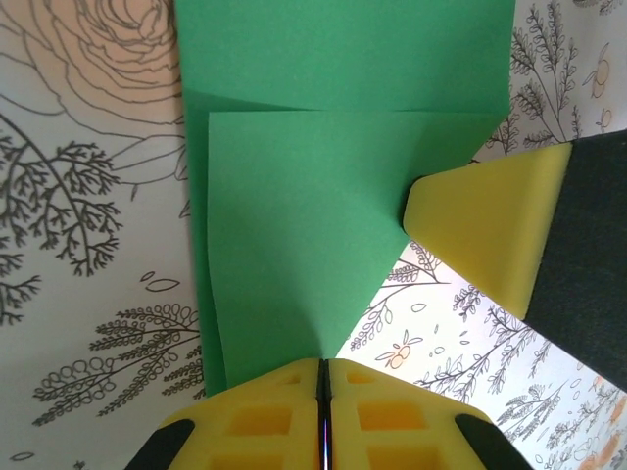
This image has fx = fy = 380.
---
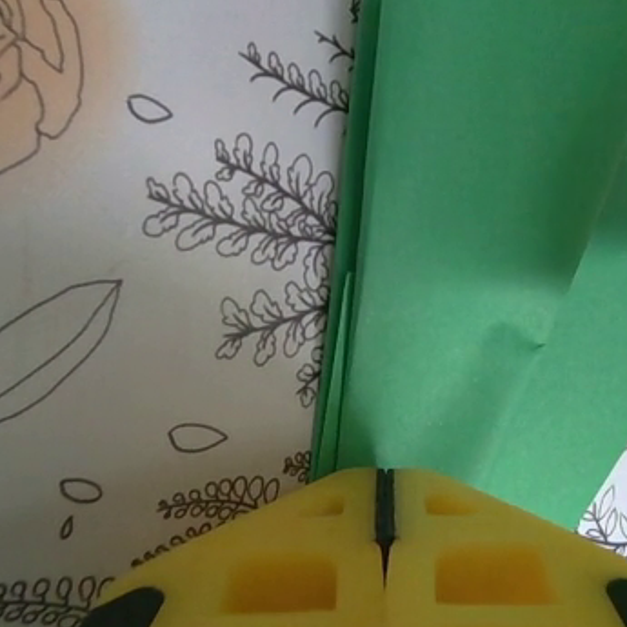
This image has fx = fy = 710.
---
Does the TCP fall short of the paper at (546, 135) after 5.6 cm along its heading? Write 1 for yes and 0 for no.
0
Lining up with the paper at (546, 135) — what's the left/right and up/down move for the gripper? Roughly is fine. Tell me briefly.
Move the gripper 2 cm right and 4 cm up.
